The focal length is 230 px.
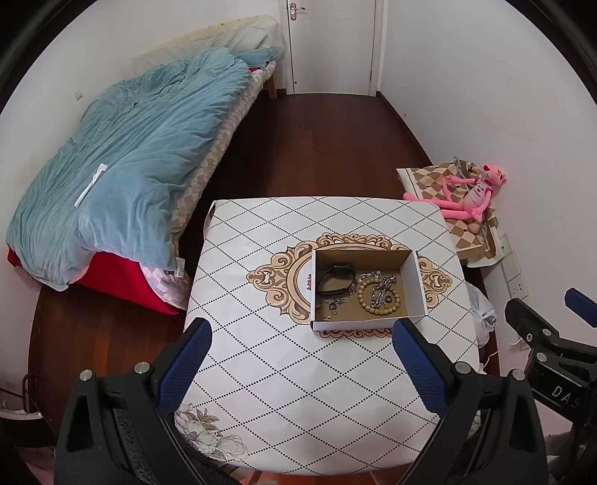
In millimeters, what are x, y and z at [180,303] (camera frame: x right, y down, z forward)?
(-339, 140, 575)

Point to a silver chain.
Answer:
(383, 289)

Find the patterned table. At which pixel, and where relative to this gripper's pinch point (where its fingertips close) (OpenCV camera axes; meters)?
(284, 392), offset (-0.026, 0.190, 0.192)

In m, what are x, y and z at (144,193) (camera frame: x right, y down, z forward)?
(-0.341, -0.131, 0.405)

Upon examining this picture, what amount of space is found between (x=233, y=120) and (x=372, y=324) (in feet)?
3.125

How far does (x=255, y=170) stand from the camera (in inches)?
50.67

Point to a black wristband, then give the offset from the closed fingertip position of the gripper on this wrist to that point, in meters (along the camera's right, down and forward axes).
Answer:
(336,280), offset (0.067, 0.015, 0.291)

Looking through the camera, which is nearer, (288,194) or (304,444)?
(304,444)

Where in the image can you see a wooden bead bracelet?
(360, 297)

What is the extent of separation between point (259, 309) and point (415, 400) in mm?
325

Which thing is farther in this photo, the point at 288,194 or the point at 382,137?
the point at 382,137

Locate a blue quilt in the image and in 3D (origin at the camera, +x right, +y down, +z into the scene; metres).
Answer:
[131,160], at (-0.421, -0.230, 0.419)

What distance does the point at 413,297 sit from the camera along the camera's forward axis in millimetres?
356

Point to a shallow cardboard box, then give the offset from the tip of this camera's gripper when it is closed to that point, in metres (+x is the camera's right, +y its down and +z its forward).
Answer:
[417, 284], offset (0.195, 0.016, 0.214)

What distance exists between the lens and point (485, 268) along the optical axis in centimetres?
75.1

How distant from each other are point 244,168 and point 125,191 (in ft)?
3.267

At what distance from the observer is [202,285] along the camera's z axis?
1.402 feet

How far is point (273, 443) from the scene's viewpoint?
27.4 centimetres

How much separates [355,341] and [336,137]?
4.856 feet

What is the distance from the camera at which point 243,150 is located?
1.419 meters

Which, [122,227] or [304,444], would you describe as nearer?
[304,444]

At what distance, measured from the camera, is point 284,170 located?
4.184 feet

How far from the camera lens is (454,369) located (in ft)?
0.213
